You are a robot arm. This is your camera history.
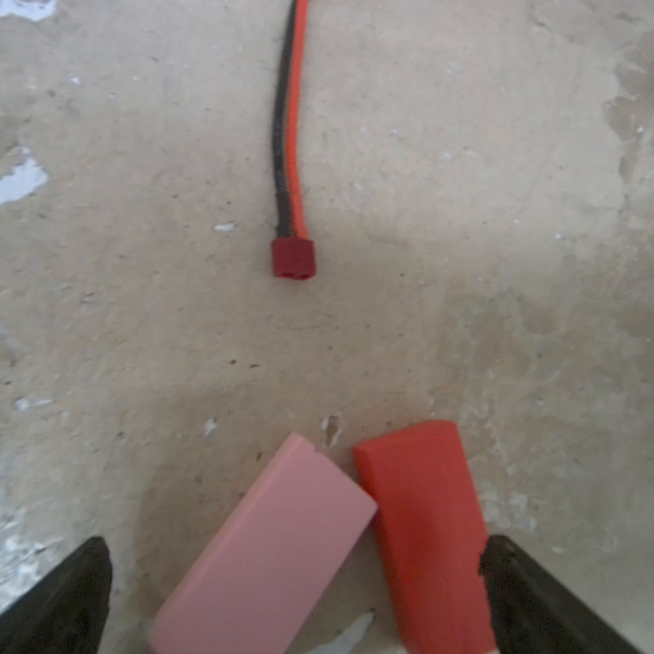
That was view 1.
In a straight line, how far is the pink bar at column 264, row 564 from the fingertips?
The fingertips are 0.010 m from the pink bar at column 264, row 564.
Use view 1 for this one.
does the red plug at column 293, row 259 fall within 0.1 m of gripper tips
yep
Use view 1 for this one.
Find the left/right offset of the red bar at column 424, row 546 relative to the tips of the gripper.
Roughly 0.037 m right.
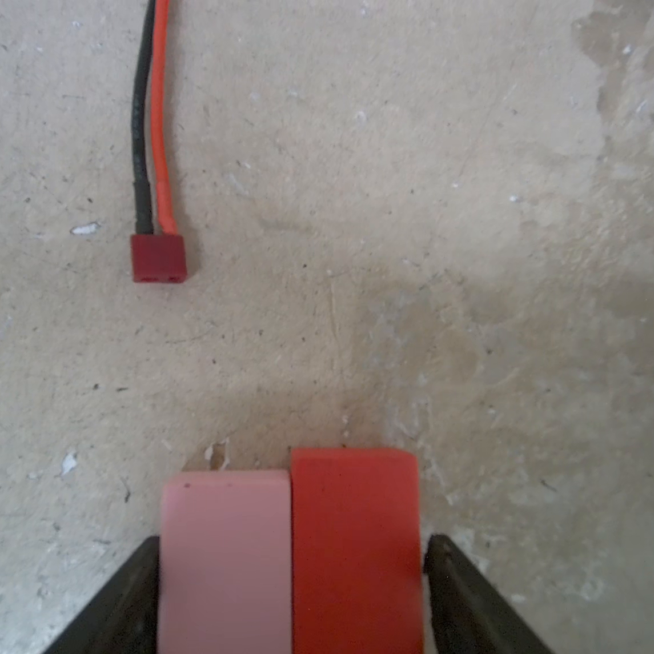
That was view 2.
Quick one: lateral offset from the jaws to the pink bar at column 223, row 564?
Close to 0.015 m left.
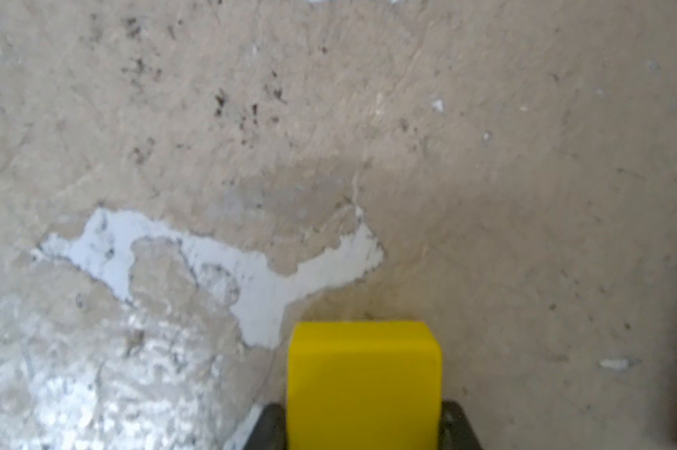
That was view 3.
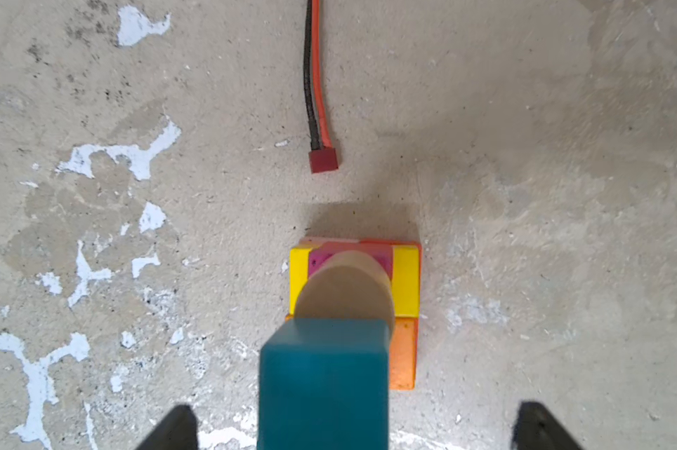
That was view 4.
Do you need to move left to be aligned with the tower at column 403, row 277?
nope
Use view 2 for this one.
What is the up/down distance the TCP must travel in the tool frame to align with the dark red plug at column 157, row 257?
Looks like 0.060 m up.
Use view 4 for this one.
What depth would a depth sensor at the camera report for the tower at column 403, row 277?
It's about 0.211 m away.
